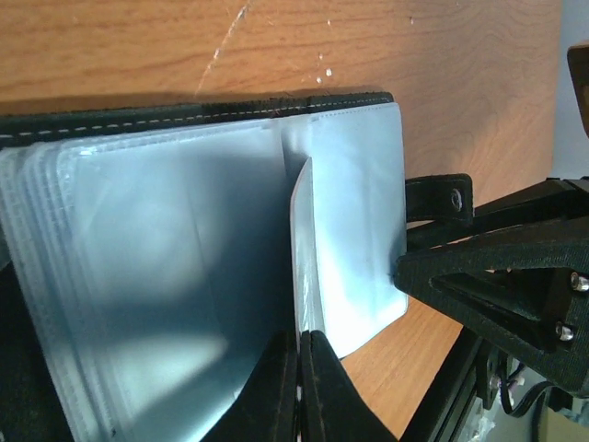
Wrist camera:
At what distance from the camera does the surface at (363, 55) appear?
~5.7 inches
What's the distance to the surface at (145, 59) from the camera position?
~3.2 inches
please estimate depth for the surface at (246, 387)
~2.5 inches
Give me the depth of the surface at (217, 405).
~3.9 inches
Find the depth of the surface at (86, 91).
~2.9 inches
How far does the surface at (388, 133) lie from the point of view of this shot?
~5.6 inches
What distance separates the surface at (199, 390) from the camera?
~3.6 inches
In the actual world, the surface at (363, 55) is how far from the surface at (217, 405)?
~5.4 inches
